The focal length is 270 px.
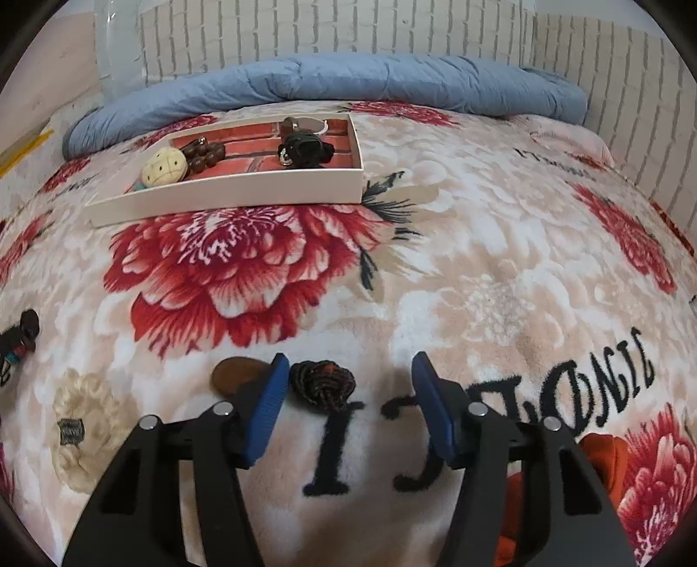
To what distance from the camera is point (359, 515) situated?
7.9 cm

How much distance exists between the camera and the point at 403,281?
0.17m

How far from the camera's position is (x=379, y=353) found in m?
0.14

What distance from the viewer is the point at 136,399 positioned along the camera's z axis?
104 mm

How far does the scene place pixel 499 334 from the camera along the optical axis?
0.469ft

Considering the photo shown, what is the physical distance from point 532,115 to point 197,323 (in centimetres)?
95.4

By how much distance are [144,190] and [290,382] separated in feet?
0.77

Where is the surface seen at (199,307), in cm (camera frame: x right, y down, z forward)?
(-9.5, 1.4, 15.1)

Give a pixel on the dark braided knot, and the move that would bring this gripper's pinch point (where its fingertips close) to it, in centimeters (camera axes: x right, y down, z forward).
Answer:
(323, 384), offset (-1.3, 0.6, -1.8)

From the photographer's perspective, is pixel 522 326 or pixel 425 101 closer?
pixel 522 326

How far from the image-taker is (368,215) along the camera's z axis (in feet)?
0.73

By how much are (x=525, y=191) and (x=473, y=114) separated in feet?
1.83

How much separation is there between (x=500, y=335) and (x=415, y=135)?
13.78 inches

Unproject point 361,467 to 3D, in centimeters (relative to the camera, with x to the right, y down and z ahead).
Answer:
(0.5, 7.6, 9.4)

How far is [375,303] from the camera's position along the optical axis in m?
0.16

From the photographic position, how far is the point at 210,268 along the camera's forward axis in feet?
0.57

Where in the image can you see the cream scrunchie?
[83,432]

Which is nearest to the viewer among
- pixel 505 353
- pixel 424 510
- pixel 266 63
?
pixel 424 510

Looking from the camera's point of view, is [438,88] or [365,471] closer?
[365,471]
